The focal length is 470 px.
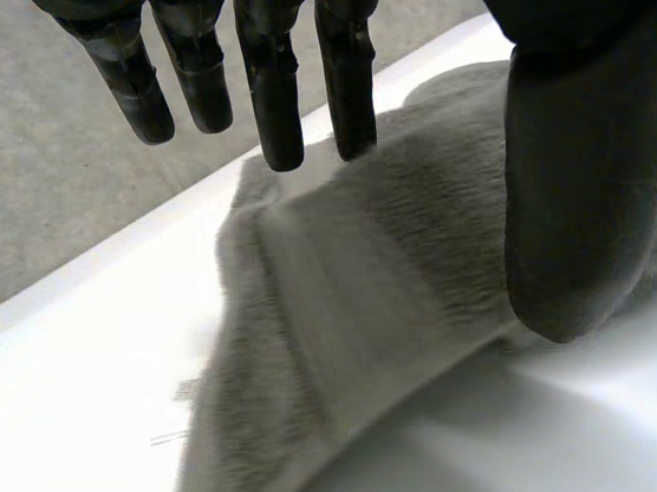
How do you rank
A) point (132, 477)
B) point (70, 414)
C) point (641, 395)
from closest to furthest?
point (641, 395) < point (132, 477) < point (70, 414)

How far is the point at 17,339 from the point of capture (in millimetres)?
393

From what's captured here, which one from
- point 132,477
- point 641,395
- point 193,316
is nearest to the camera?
point 641,395

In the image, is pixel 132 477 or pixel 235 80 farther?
pixel 235 80

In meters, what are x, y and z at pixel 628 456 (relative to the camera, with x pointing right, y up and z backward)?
(0.100, -0.070, -0.147)

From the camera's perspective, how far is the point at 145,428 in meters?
0.249

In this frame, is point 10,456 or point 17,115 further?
point 17,115

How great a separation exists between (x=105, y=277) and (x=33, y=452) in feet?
0.714

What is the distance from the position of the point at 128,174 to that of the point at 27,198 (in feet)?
0.378

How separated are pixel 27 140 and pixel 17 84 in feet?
0.204

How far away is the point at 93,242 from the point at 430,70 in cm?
53.5

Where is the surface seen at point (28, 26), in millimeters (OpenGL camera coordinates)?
(-336, 247, -541)

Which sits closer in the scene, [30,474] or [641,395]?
[641,395]

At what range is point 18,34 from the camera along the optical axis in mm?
538

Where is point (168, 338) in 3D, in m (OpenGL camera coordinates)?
(-0.107, -0.062, -0.313)

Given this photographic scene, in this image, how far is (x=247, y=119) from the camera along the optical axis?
27.22 inches

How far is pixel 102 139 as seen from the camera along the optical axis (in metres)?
0.594

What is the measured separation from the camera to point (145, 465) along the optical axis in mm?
226

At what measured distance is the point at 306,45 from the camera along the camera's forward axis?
73.0cm

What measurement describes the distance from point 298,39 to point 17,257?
0.489 m

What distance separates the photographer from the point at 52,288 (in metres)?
0.499

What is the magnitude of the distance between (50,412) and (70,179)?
38.1cm

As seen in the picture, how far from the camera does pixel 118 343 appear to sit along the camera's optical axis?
324 mm
